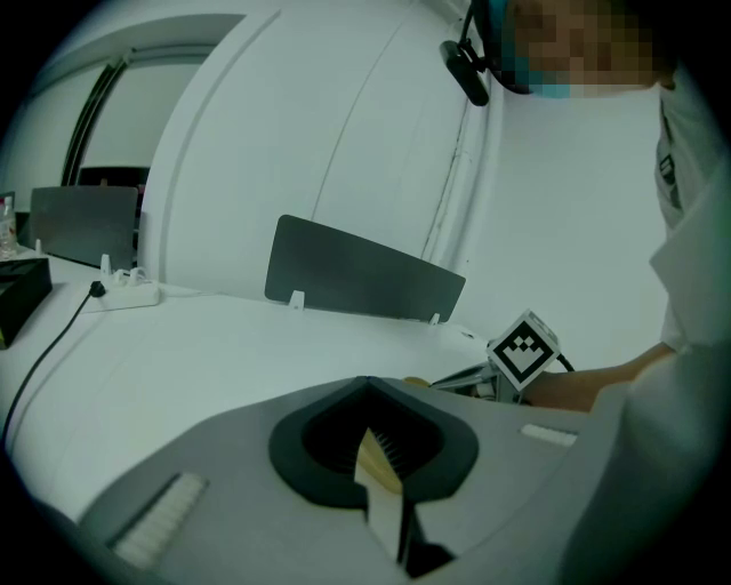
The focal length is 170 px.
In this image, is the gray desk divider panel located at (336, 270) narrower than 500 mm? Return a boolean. True
